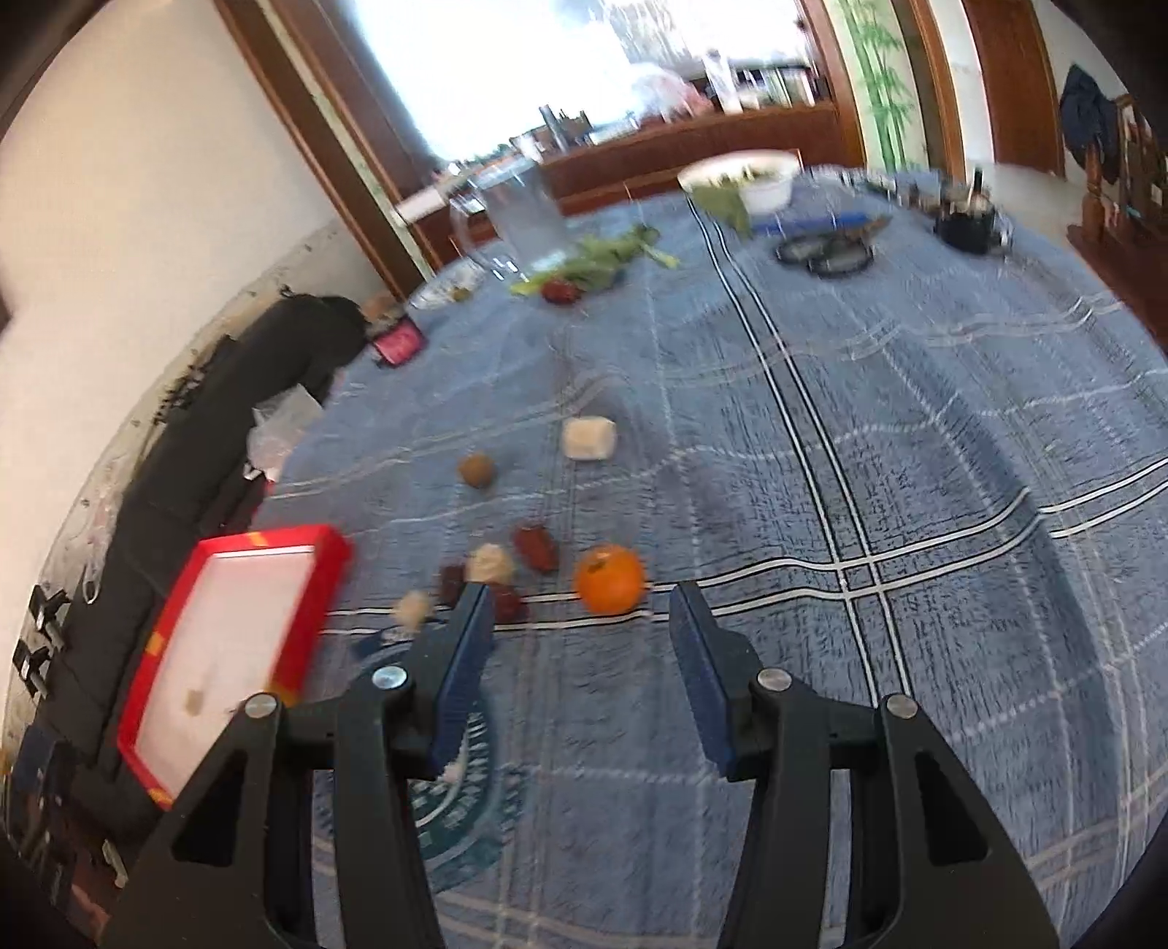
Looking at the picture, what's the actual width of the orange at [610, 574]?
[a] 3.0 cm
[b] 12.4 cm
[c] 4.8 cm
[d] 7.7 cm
a
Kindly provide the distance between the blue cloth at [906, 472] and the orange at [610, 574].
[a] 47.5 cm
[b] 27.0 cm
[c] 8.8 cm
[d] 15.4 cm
d
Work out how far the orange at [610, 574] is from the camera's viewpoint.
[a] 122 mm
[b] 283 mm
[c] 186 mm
c
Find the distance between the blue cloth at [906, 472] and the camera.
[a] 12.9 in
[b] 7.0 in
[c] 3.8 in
b
